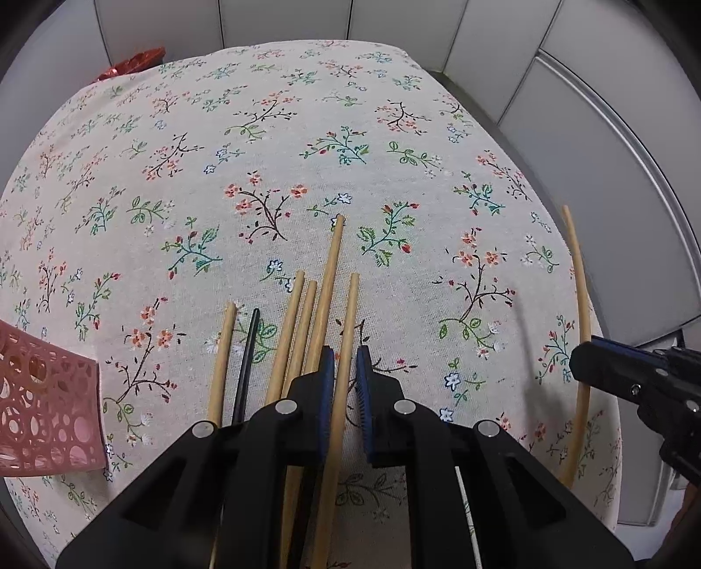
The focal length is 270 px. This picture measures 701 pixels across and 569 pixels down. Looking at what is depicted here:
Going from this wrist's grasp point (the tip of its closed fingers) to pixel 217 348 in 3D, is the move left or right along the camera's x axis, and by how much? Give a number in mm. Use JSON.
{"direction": "left", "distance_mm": 65}

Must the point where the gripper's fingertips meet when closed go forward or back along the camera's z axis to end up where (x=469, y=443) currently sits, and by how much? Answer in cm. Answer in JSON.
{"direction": "back", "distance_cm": 6.7}

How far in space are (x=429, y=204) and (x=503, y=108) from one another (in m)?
0.780

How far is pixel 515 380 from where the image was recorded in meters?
0.128

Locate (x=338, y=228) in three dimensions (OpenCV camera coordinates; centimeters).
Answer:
(-0.4, -3.5, 15.2)

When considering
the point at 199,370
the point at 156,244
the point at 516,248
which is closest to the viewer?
the point at 199,370

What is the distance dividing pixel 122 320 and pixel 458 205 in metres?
0.232

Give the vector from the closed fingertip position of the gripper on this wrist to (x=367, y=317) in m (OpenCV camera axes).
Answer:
(0.011, -0.020, 0.006)

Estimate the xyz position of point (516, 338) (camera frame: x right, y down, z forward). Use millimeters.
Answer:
(103, 30, 137)

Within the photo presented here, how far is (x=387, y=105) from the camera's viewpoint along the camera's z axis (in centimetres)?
20.9

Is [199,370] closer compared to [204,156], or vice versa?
[199,370]

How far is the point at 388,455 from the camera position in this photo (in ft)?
0.209

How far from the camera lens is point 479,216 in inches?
6.71

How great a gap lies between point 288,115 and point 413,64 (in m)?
0.227

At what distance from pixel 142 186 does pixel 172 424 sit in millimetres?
171

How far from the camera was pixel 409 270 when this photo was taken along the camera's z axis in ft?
0.487

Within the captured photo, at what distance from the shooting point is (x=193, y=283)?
0.438ft

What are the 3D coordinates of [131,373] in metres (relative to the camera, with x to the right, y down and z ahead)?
(-0.120, 0.047, 0.110)

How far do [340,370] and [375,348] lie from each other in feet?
0.069

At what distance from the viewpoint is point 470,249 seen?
0.159 m

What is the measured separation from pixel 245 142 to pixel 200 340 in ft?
0.490

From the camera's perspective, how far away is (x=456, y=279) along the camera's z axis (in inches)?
5.84

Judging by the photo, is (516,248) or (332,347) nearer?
(332,347)

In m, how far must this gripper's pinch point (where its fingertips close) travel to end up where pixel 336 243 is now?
0.064

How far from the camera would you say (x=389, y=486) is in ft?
0.340

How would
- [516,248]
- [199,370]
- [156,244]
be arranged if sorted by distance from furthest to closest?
[516,248] > [156,244] > [199,370]

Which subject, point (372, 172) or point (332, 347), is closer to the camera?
point (332, 347)
